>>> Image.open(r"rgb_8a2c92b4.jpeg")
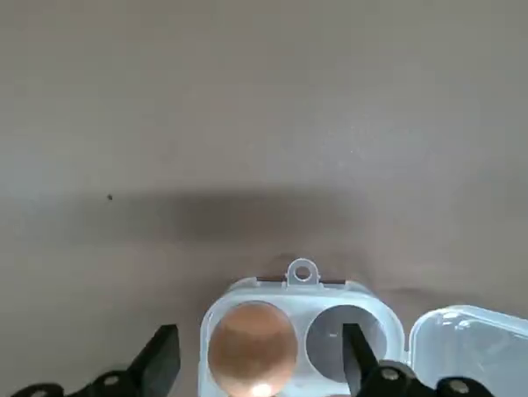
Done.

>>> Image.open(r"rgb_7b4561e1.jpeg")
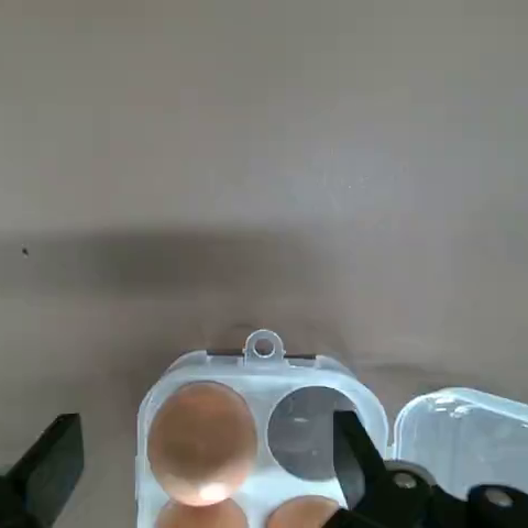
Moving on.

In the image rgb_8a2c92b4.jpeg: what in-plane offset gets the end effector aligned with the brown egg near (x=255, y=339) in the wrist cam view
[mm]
3 mm left, then 4 mm down
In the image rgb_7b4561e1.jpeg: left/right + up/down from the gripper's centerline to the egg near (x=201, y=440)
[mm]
4 mm left, then 11 mm down
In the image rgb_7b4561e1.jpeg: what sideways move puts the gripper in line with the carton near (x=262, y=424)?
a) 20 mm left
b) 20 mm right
b
